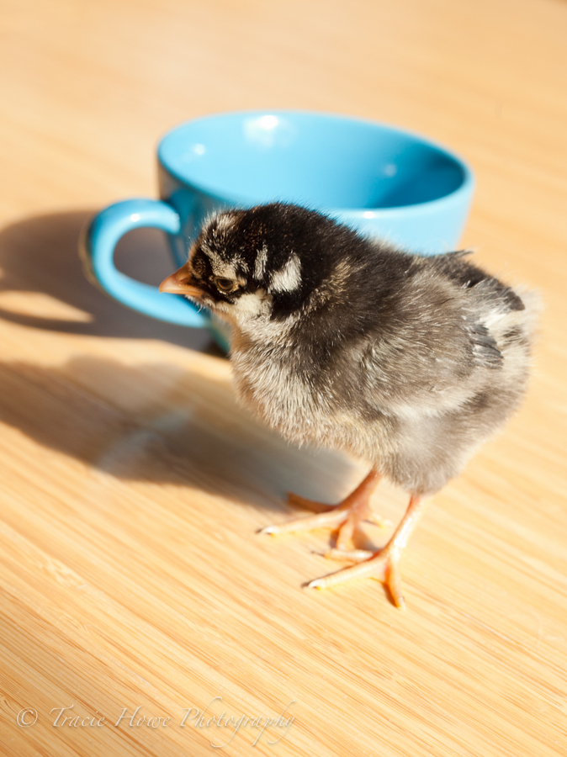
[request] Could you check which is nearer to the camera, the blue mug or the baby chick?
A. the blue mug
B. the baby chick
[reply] B.
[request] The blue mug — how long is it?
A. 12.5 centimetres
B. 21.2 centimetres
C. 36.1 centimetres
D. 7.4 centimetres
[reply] A.
